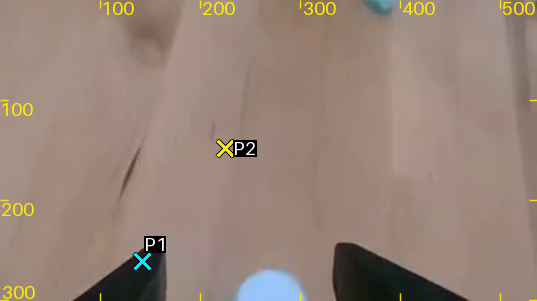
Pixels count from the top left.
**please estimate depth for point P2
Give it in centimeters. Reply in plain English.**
The camera depth at point P2 is 26.7 cm.

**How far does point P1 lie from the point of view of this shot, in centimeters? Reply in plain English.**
Point P1 is at a depth of 9.0 cm.

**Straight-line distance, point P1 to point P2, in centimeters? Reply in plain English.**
The estimated distance from point P2 to point P1 is 17.9 cm.

